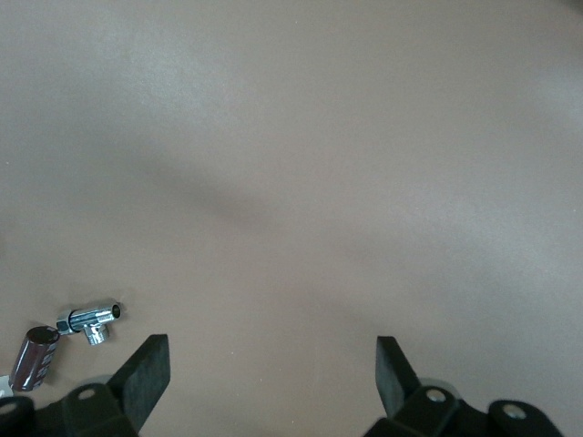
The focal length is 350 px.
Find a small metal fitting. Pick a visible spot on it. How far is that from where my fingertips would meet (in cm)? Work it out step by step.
Where the fingertips would meet: at (272, 355), depth ≈ 16.4 cm
Small metal fitting: at (92, 320), depth ≈ 35.4 cm
Ahead = object depth − fingertip depth = 35.4 − 16.4 = 19.0 cm
Right of the fingertips ≈ -19.4 cm
Down from the fingertips ≈ 3.7 cm
Distance = √(ahead² + right² + down²) = √(19.0² + (-19.4)² + 3.7²) = 27.4 cm
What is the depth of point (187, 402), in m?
0.382
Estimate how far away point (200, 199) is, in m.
0.346
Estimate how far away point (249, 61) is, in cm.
32.4
